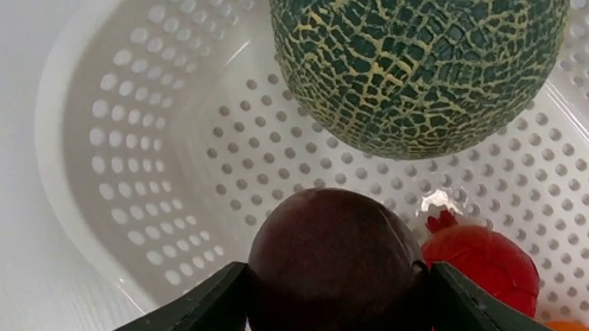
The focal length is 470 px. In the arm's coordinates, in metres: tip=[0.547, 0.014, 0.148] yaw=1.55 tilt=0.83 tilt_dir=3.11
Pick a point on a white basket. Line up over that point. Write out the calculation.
White basket: at (150, 120)
Going straight down, the gripper lands at: (338, 269)
Error right in the image ≈ -0.093 m
Error up in the image ≈ 0.059 m
Image right, in the arm's axes = (cos(yaw), sin(yaw)) = (cos(1.55), sin(1.55)) = (0.021, 1.000)
Image up, in the arm's axes = (-sin(yaw), cos(yaw)) = (-1.000, 0.021)
Move = error right × image right + error up × image up = -0.093 × (0.021, 1.000) + 0.059 × (-1.000, 0.021) = (-0.061, -0.092) m
Target = tip + move = (0.547, 0.014) + (-0.061, -0.092) = (0.486, -0.078) m
Length of the move = √((-0.061)² + (-0.092)²) = 0.110 m
Lined up to begin with (within 0.02 m)? 0.110 ≥ 0.02, so no
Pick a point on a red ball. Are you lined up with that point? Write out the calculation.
Red ball: at (487, 267)
Going straight down, the gripper lands at: (338, 269)
Error right in the image ≈ 0.069 m
Error up in the image ≈ -0.010 m
Image right, in the arm's axes = (cos(yaw), sin(yaw)) = (cos(1.55), sin(1.55)) = (0.021, 1.000)
Image up, in the arm's axes = (-sin(yaw), cos(yaw)) = (-1.000, 0.021)
Move = error right × image right + error up × image up = 0.069 × (0.021, 1.000) + (-0.010) × (-1.000, 0.021) = (0.011, 0.069) m
Target = tip + move = (0.547, 0.014) + (0.011, 0.069) = (0.558, 0.083) m
Length of the move = √(0.011² + 0.069²) = 0.070 m
Lined up (within 0.02 m)? 0.070 ≥ 0.02, so no
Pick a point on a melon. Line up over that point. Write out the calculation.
Melon: at (420, 31)
Going straight down, the gripper lands at: (338, 269)
Error right in the image ≈ 0.025 m
Error up in the image ≈ 0.075 m
Image right, in the arm's axes = (cos(yaw), sin(yaw)) = (cos(1.55), sin(1.55)) = (0.021, 1.000)
Image up, in the arm's axes = (-sin(yaw), cos(yaw)) = (-1.000, 0.021)
Move = error right × image right + error up × image up = 0.025 × (0.021, 1.000) + 0.075 × (-1.000, 0.021) = (-0.074, 0.027) m
Target = tip + move = (0.547, 0.014) + (-0.074, 0.027) = (0.473, 0.041) m
Length of the move = √((-0.074)² + 0.027²) = 0.079 m
Lined up to begin with (within 0.02 m)? 0.079 ≥ 0.02, so no
